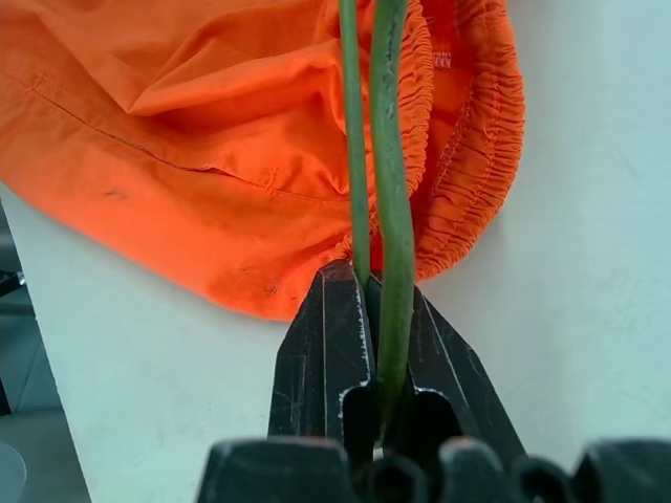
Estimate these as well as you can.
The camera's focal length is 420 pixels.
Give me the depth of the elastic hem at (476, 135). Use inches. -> 4.5 in
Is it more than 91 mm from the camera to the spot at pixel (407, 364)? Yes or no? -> No
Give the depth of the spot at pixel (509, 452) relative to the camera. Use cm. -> 5.6 cm
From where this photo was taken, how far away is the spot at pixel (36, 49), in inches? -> 6.8 in
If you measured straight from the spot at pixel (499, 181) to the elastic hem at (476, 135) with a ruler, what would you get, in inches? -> 0.6 in
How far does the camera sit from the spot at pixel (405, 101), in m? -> 0.095 m
